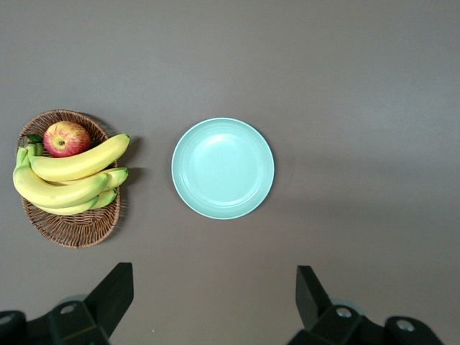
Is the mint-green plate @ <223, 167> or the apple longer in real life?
The mint-green plate
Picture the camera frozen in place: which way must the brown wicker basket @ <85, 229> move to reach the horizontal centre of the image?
Right
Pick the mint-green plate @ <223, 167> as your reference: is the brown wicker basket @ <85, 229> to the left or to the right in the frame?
Left
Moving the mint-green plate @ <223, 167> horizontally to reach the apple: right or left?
Left
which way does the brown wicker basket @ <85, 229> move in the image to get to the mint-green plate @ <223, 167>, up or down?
Up
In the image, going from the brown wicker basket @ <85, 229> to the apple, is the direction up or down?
Up
